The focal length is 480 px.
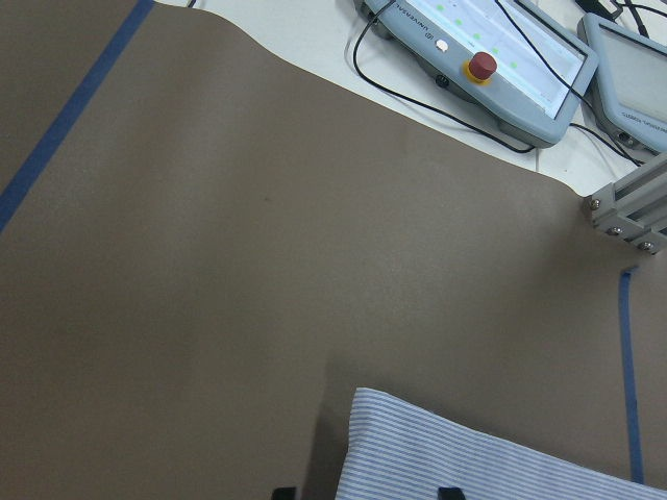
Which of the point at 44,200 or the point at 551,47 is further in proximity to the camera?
the point at 551,47

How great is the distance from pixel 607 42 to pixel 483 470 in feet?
2.211

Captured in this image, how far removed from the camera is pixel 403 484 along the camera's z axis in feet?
0.798

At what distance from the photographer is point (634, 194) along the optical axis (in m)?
0.356

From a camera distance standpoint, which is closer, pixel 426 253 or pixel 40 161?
pixel 40 161

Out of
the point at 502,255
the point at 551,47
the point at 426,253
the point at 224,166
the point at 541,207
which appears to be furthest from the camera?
the point at 551,47

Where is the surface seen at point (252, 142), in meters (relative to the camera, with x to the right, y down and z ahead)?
(-0.052, -0.071, 0.310)

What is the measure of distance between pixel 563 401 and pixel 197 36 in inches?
13.41

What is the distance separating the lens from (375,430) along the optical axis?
0.807 feet

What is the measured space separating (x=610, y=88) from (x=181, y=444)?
2.206 feet

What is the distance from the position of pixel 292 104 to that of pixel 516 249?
190 millimetres

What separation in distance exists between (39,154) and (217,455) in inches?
7.16

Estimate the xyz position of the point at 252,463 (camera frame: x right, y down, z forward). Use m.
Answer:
(-0.039, 0.101, 0.232)

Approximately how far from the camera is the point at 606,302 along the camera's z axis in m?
0.362

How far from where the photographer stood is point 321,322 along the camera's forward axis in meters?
0.275

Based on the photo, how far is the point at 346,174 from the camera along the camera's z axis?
326mm

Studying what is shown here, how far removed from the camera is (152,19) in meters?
0.321

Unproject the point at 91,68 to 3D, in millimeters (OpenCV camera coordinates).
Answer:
(-145, -111, 290)

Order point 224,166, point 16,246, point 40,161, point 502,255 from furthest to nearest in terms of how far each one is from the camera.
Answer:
point 502,255, point 224,166, point 40,161, point 16,246

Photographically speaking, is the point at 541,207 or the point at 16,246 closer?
the point at 16,246

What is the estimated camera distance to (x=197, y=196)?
0.919 feet

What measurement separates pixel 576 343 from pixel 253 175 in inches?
9.72

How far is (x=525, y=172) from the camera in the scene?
38.7cm
